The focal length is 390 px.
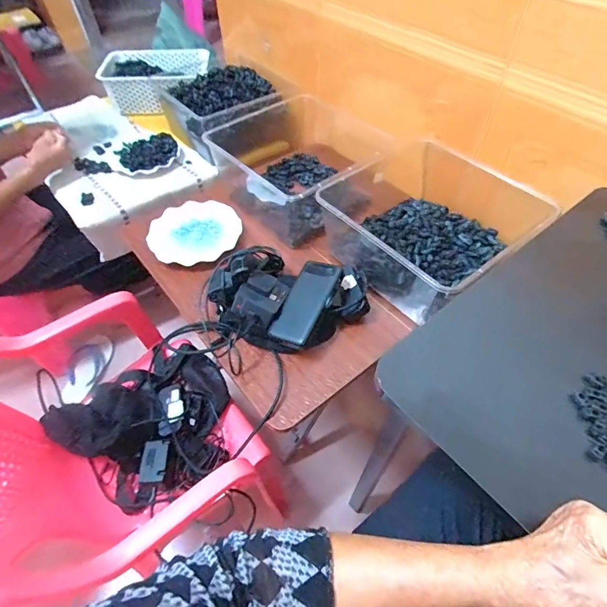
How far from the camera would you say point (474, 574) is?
0.871ft

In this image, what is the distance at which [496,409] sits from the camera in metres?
0.408

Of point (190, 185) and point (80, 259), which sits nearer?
point (190, 185)

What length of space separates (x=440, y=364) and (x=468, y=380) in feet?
0.115

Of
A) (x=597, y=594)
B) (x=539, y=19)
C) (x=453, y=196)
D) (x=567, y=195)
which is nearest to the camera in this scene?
(x=597, y=594)

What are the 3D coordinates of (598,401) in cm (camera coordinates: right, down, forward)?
(27.5, 9.1, 36.7)

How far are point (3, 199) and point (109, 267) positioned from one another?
33.7cm

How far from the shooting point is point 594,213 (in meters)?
0.549

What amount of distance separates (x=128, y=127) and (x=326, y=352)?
3.434ft

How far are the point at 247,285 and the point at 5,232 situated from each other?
770 millimetres

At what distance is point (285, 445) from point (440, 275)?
58.2cm

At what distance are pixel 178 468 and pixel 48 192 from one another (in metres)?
0.832

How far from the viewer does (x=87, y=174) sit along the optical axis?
3.482ft

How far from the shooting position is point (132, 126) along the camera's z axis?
1256 millimetres

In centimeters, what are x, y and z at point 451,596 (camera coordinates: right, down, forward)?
(9.9, 19.7, 26.5)

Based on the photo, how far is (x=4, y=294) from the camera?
1.093 m

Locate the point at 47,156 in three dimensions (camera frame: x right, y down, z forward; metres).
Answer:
(-0.660, -0.378, 1.014)

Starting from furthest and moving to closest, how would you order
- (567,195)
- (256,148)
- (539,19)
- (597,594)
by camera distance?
(256,148) → (567,195) → (539,19) → (597,594)

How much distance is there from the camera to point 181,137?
1.169m

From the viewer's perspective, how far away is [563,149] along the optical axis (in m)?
0.595

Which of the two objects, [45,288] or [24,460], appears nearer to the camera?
[24,460]

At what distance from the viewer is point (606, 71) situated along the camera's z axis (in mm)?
518

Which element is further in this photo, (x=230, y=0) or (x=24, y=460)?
(x=230, y=0)
